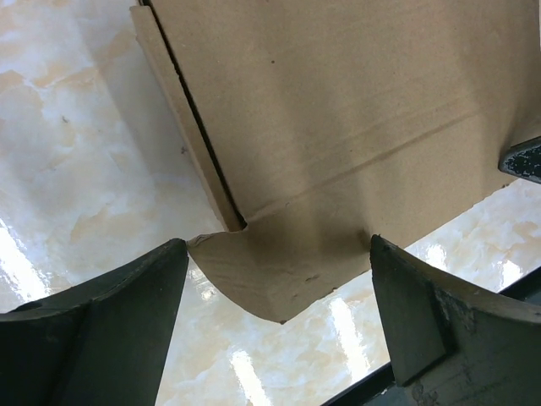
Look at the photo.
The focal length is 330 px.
Q1. 20 mm forward along the gripper axis — would that still leave it short of the cardboard at (352, 120)? Return JSON.
A1. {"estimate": true}

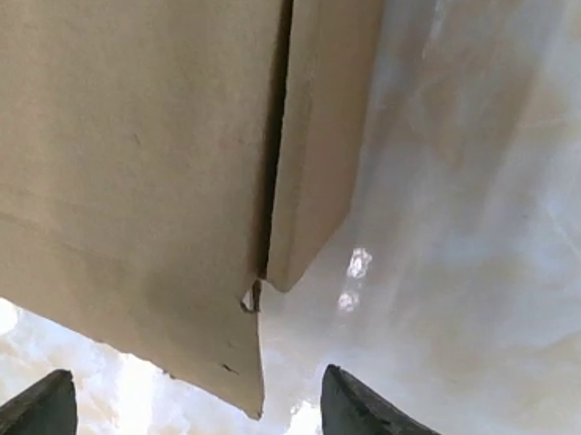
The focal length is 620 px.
Q2. 51 mm forward along the gripper axis — would that still leave it short of the cardboard at (60, 91)? Return JSON.
A2. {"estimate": false}

